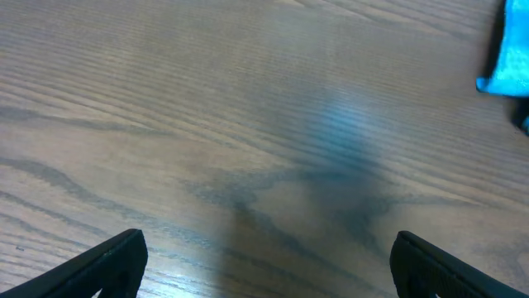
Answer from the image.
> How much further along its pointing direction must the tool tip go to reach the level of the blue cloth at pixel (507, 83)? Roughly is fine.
175 mm
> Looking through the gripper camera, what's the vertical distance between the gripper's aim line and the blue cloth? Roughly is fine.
19 mm up
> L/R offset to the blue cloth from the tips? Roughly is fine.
221 mm right
